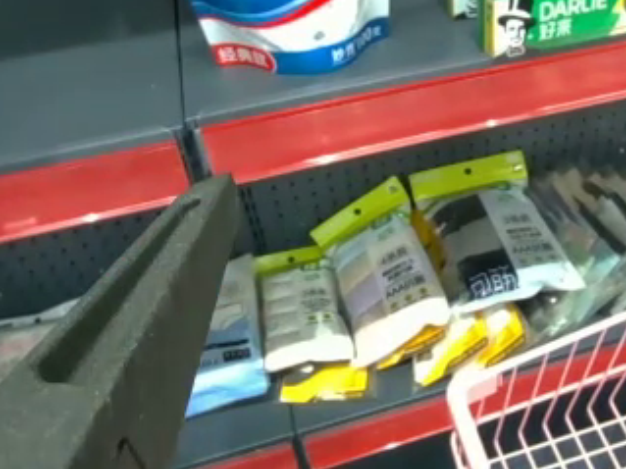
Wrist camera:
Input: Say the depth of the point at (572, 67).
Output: 43.8 cm
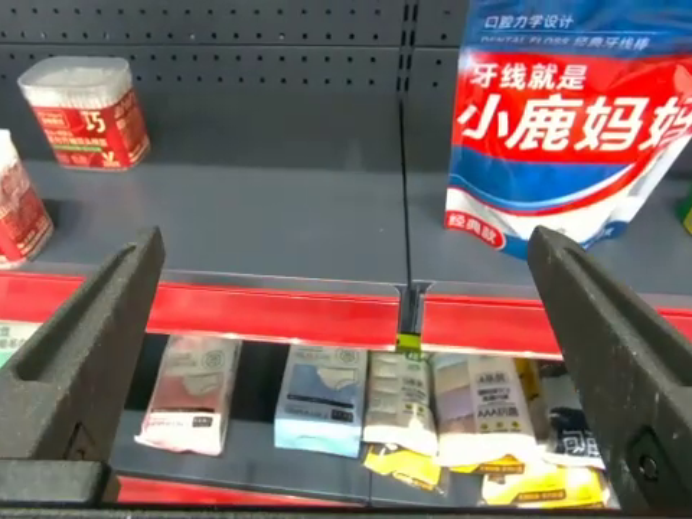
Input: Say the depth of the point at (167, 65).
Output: 52.8 cm
